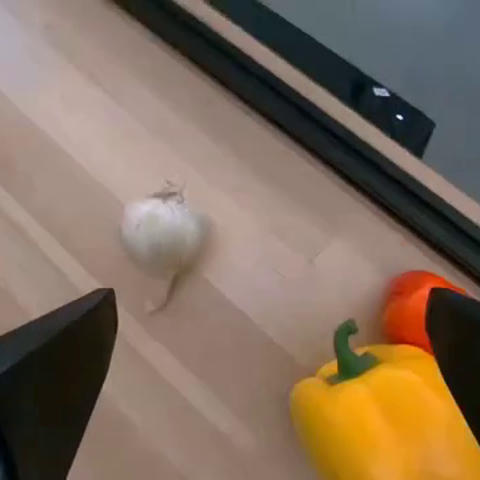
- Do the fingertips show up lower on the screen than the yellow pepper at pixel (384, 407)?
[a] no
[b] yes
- [a]
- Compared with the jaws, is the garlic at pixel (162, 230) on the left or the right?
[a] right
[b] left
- [b]
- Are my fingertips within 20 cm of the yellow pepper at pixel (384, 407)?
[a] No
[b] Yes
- [b]
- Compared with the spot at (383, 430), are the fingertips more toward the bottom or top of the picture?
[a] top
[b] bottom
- [a]
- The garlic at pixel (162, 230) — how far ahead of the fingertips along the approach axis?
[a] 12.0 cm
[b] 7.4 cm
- [a]
